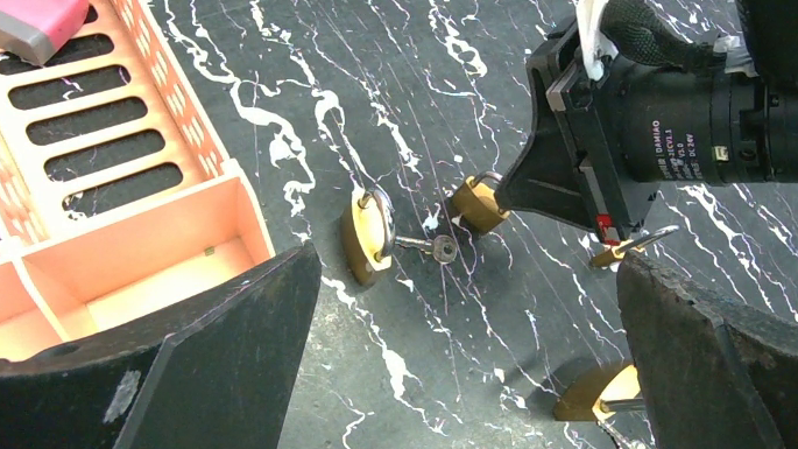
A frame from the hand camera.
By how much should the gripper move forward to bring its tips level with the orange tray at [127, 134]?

roughly 12.9 cm

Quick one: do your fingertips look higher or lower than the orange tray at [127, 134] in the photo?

lower

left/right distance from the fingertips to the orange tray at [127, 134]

19.7 cm to the left

